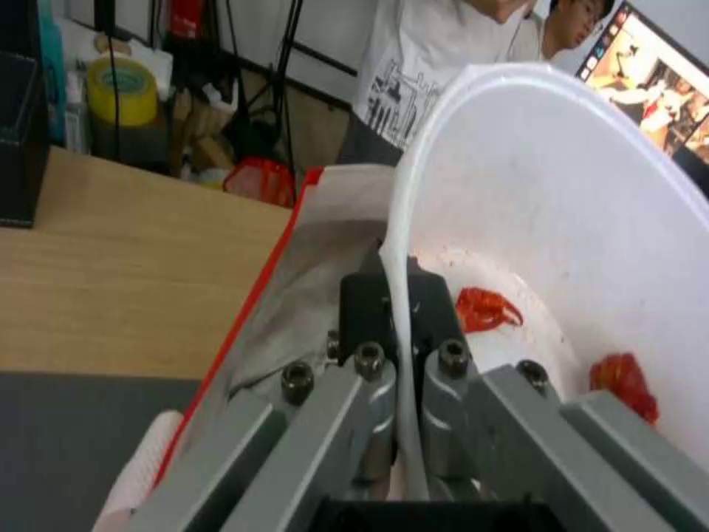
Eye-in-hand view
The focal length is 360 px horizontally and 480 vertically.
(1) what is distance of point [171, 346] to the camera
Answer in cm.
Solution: 39.1 cm.
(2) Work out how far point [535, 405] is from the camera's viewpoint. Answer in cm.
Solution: 7.8 cm.
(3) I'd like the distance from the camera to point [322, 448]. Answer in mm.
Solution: 73 mm.
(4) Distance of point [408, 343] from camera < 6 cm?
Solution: No.
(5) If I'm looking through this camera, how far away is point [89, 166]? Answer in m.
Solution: 0.477 m.
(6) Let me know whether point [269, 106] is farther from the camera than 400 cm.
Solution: No.
